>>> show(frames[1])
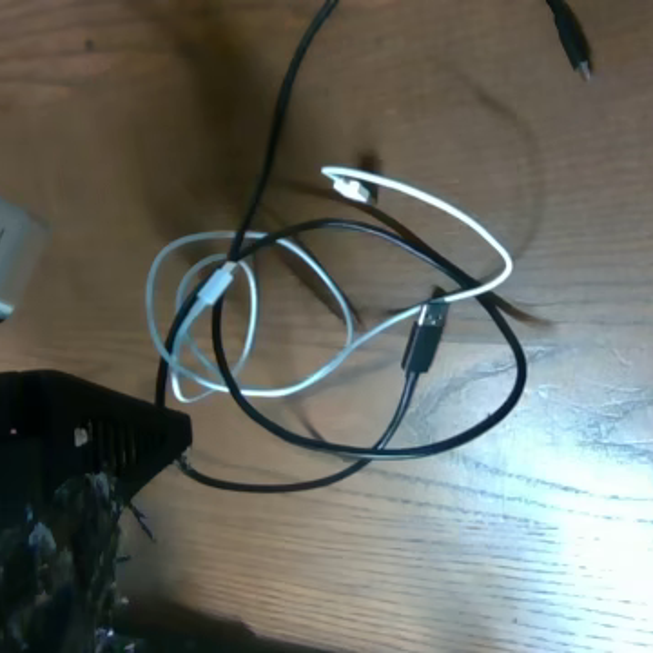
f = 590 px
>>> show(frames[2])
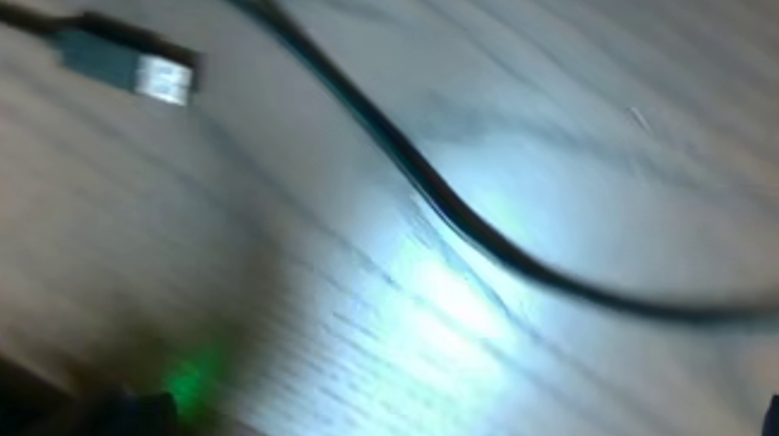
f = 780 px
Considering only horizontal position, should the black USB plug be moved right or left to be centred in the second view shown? right
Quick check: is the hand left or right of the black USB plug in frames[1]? left
